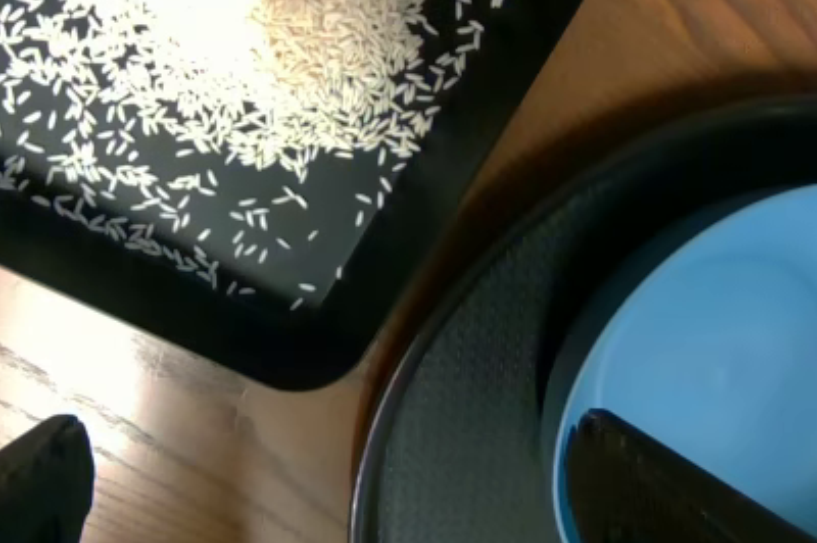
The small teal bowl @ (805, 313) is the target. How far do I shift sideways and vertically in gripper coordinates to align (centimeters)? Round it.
right by 21 cm; down by 10 cm
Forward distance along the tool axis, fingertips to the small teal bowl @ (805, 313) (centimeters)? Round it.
18 cm
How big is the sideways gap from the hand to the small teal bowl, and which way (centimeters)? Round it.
right by 21 cm
